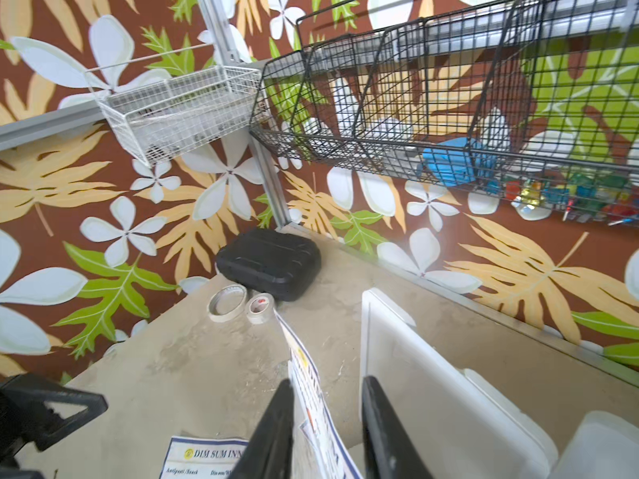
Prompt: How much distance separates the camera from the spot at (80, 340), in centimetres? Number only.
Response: 60.3

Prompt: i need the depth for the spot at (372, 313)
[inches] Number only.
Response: 10.5

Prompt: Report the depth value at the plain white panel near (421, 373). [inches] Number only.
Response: 8.7

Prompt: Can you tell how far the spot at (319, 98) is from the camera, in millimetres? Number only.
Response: 515

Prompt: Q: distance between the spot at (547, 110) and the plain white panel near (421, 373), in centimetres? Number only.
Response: 29.1

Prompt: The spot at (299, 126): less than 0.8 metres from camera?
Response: yep

